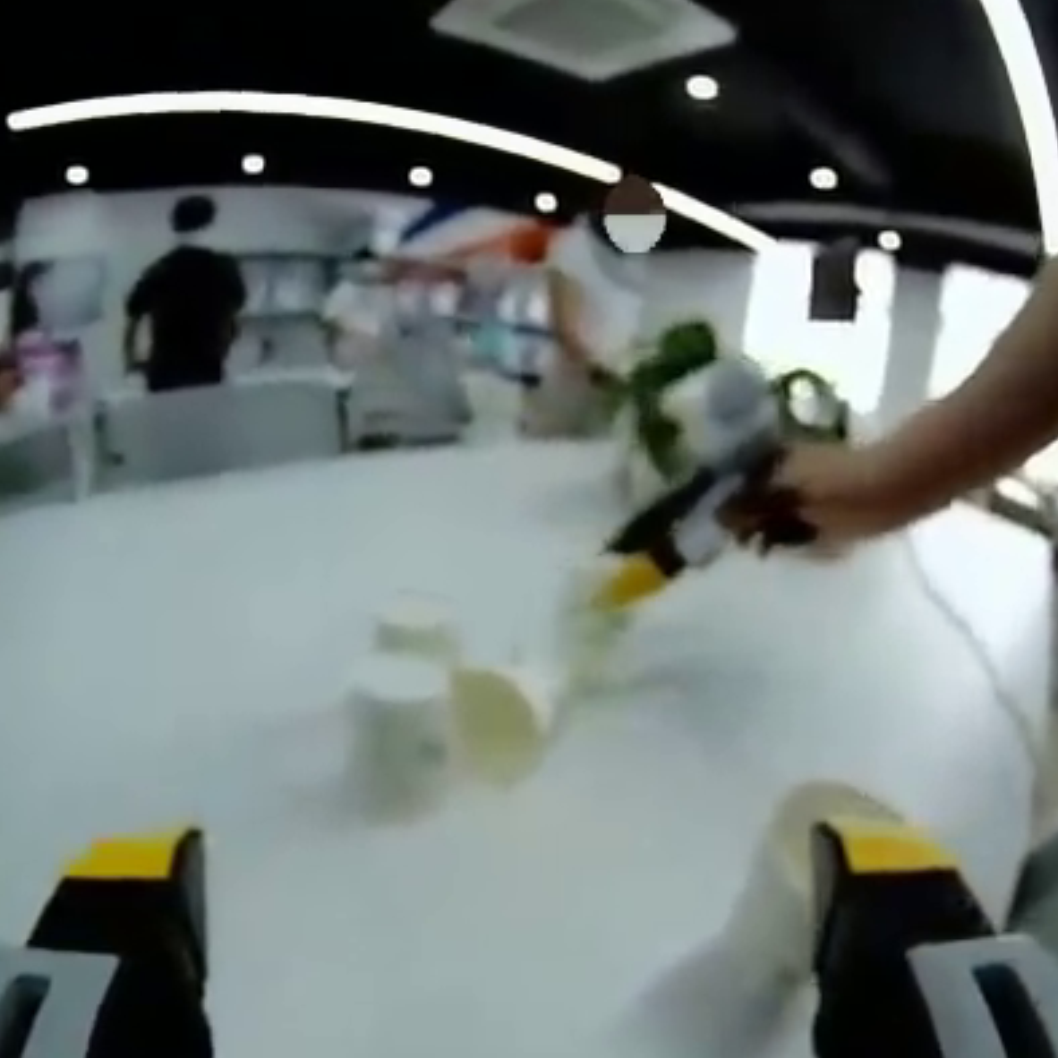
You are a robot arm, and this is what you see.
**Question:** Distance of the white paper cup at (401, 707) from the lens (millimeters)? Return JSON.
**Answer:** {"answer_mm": 286}

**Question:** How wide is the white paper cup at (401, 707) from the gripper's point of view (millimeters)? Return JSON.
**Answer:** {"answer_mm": 52}

